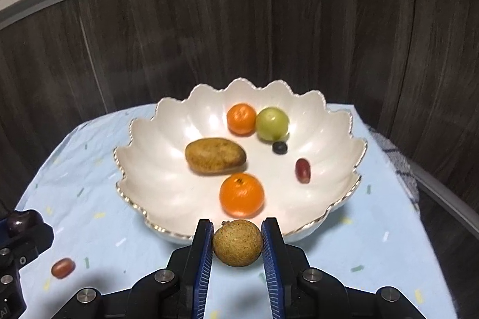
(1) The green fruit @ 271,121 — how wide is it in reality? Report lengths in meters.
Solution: 0.045 m.
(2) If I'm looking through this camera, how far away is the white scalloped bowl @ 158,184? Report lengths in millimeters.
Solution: 310 mm.
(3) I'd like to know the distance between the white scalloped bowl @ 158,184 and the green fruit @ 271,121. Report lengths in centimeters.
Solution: 16.9 cm.
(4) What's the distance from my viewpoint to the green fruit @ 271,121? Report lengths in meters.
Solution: 0.348 m.
